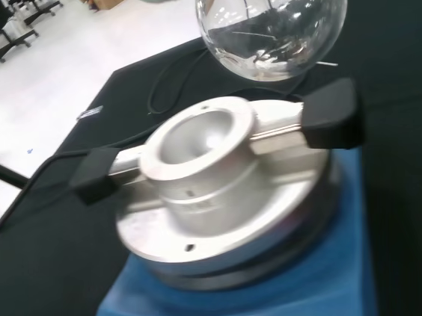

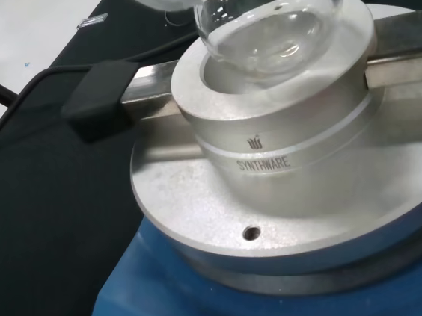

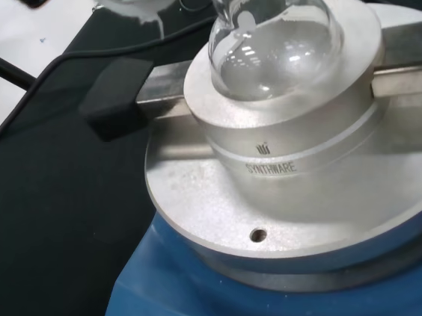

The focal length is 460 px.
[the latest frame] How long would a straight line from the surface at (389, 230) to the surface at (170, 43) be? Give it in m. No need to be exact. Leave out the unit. 0.38
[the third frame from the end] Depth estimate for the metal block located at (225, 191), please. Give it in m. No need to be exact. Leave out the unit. 0.25
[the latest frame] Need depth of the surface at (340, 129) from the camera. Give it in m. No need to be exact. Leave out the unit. 0.16
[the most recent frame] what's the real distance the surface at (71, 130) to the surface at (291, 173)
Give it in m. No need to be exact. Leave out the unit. 0.32
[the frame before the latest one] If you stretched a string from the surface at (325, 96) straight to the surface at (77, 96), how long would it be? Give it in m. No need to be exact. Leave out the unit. 0.12
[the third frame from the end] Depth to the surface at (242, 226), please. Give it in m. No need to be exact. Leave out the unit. 0.24
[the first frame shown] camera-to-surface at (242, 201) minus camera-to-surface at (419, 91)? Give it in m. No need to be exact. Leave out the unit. -0.16
